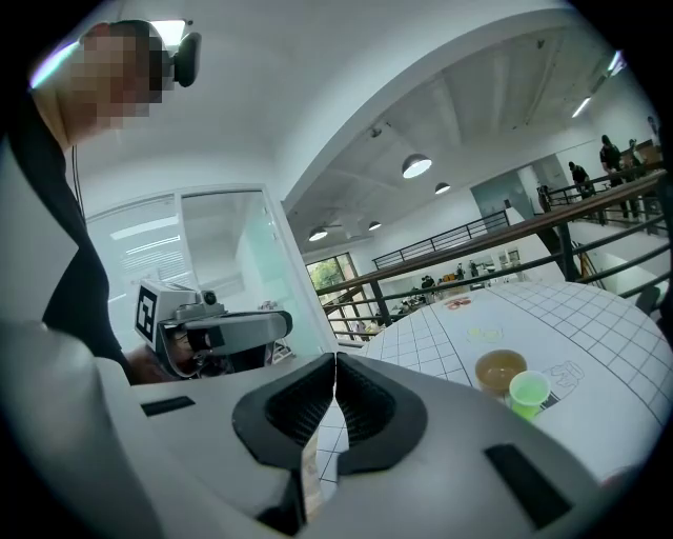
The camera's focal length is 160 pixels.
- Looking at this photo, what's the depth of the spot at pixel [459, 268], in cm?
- 490.9 cm from the camera.
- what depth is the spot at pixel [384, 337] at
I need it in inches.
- Its depth is about 26.8 in.
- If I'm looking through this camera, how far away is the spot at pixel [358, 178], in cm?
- Close to 405.6 cm.
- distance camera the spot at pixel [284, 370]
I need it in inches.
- Its depth is about 3.2 in.
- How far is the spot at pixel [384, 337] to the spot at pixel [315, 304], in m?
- Around 1.126 m.
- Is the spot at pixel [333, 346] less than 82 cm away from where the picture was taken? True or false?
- false
